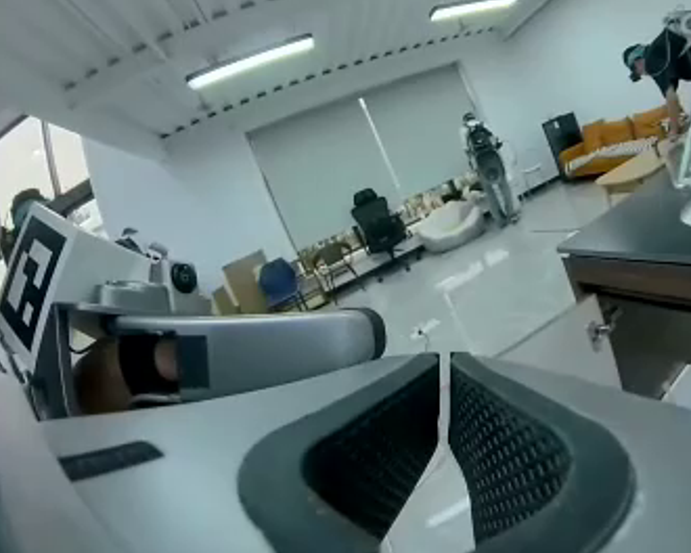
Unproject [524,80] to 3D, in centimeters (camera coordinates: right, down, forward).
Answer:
(286.5, -323.2, 399.3)

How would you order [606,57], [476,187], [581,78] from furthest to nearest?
[476,187] > [581,78] > [606,57]

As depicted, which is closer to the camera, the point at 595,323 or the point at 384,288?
the point at 595,323

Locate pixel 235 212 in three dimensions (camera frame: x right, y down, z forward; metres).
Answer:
(-1.551, -0.834, 4.469)

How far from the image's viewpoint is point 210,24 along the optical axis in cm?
215.8

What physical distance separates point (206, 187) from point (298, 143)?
142.3 centimetres

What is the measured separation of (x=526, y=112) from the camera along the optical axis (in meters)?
4.109

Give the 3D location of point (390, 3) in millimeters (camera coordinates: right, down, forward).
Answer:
(299, -2873, 2585)

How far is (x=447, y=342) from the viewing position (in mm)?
2019

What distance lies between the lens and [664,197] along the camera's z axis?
0.391m

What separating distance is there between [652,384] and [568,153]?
4217 mm

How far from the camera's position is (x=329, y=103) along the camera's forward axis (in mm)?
4265

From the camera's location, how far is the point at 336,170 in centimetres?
447.5

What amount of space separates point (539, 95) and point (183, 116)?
5.236m

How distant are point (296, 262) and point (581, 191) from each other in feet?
13.161

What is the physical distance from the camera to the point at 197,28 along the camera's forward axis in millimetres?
2159

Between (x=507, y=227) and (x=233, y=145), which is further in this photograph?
(x=233, y=145)

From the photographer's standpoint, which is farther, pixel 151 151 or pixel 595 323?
pixel 151 151

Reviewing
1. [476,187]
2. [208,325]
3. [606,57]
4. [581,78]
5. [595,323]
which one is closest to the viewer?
[208,325]

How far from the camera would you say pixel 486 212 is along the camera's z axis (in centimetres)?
411.1

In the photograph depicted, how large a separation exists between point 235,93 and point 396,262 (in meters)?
3.029

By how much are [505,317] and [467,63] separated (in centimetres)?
427.3

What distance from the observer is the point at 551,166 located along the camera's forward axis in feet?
13.400
